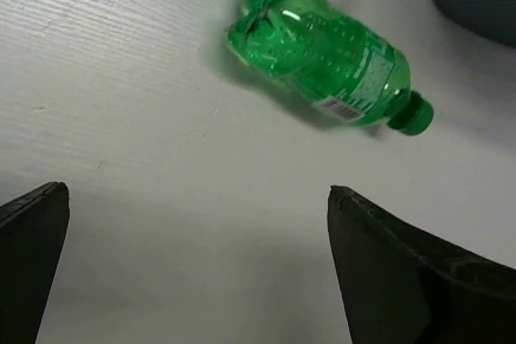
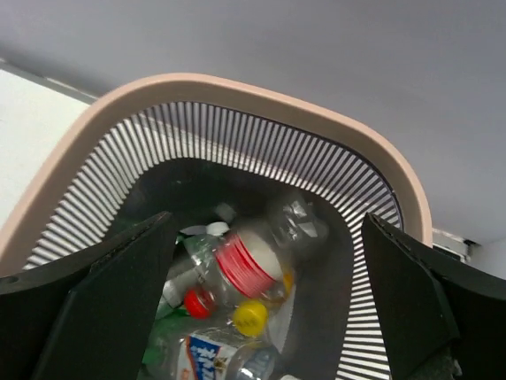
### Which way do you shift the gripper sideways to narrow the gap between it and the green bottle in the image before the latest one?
Right

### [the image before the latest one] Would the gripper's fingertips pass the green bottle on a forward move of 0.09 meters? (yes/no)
No

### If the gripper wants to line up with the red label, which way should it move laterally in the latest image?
Left

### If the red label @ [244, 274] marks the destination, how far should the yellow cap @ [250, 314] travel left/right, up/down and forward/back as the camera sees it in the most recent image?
Left: 0.007 meters, up: 0.037 meters and forward: 0.011 meters

